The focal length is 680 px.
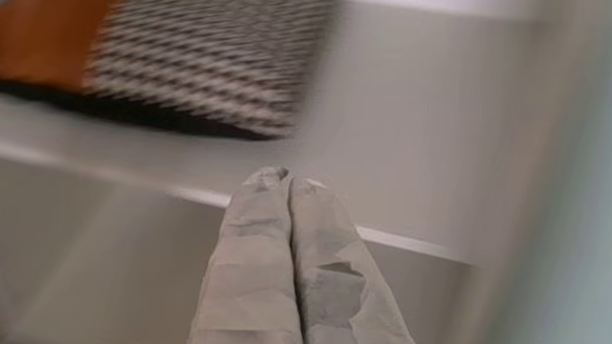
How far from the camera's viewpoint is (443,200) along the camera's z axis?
28.37 inches

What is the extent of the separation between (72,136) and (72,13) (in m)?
0.141

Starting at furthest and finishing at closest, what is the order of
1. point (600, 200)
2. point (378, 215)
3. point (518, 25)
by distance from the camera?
point (518, 25), point (378, 215), point (600, 200)

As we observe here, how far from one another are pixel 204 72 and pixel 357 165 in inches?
7.61

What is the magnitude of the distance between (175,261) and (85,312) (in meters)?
0.183

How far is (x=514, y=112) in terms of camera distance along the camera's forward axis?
0.843 m

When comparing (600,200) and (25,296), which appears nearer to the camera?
(600,200)

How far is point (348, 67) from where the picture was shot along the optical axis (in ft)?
2.955

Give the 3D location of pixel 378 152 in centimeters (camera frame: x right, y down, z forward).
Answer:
(7.6, -2.0, 77.6)

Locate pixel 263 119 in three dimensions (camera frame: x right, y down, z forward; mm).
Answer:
(-49, -55, 740)

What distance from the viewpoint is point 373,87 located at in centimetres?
86.6

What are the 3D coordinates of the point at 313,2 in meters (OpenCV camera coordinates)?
(0.005, -0.208, 0.869)

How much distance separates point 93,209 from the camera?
1.206 meters

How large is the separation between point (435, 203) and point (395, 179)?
52mm

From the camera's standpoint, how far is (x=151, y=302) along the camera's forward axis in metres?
1.121

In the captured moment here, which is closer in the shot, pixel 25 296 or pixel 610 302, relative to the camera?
pixel 610 302

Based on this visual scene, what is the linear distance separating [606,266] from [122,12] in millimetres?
554

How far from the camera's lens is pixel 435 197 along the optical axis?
723 millimetres

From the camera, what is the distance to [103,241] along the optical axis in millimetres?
1205

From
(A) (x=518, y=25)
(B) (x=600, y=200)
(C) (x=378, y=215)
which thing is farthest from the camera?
(A) (x=518, y=25)

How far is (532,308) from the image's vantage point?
1.952 ft
